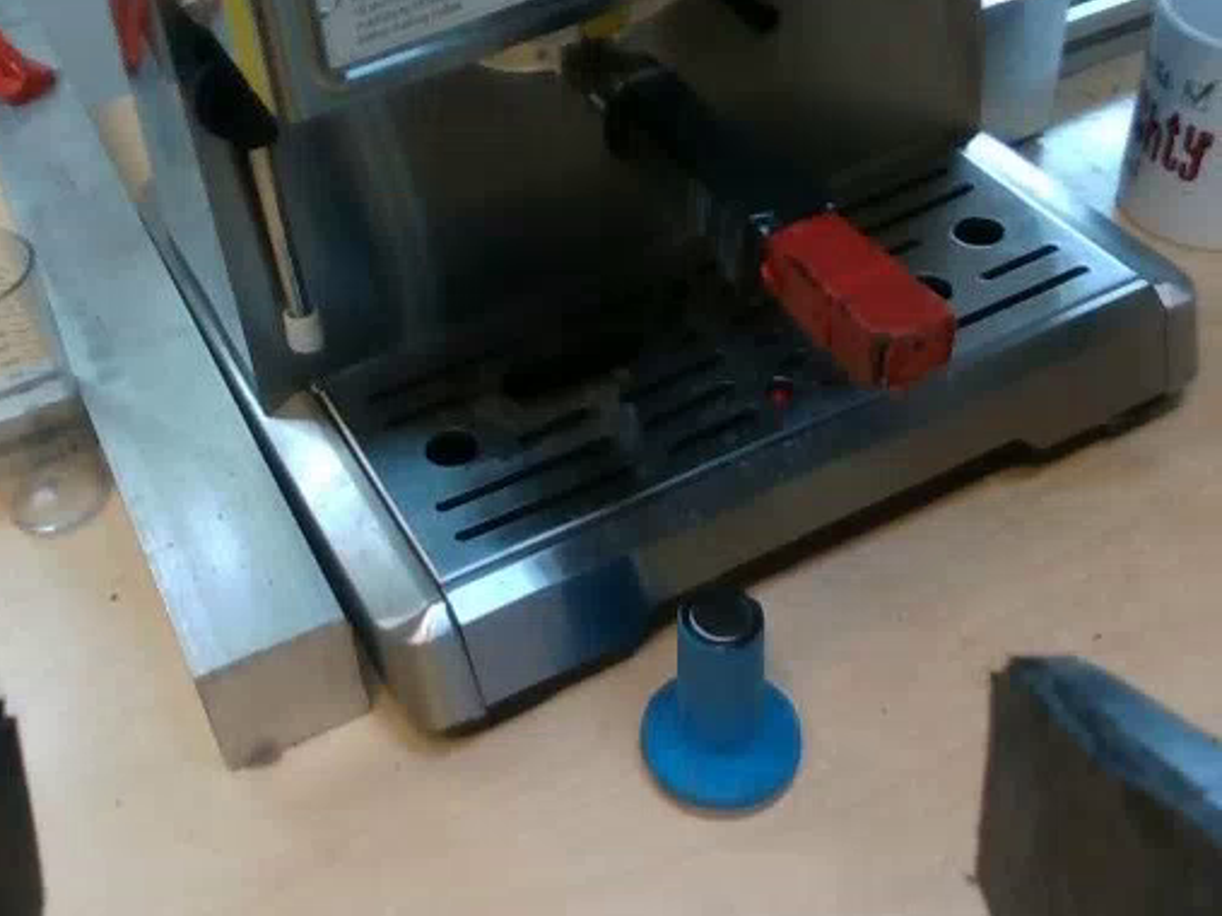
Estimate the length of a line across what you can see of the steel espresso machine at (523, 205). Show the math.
Actual size ≈ 32.7 cm
Endpoints: (197, 310), (980, 59)
Apparent size = sqrt((980 - 197)^2 + (310 - 59)^2) = 822 px
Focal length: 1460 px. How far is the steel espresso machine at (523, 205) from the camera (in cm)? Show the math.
Depth = focal length * actual size / apparent size = 1460 * 32.7 / 822 = 58.1 cm
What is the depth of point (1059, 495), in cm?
53.5
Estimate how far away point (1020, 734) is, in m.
0.11
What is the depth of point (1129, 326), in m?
0.52
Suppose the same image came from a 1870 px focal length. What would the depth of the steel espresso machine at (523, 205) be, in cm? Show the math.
Depth = focal length * actual size / apparent size = 1870 * 32.7 / 822 = 74.4 cm
